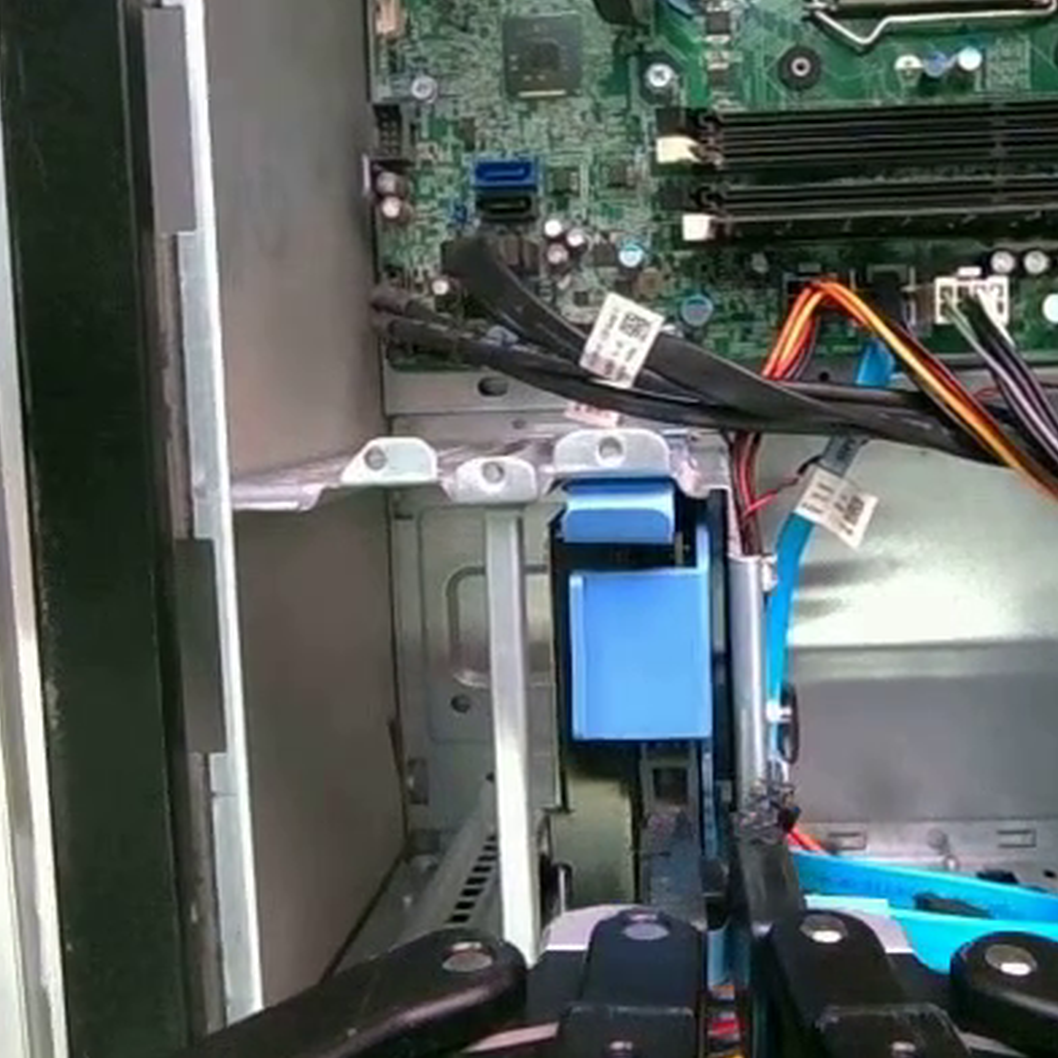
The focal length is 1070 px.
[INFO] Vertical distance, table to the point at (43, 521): 17.4 cm
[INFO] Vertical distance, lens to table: 31.6 cm
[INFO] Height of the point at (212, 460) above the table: 16.6 cm
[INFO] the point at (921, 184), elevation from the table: 2.3 cm
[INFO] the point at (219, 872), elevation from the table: 16.7 cm
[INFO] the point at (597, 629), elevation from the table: 15.7 cm
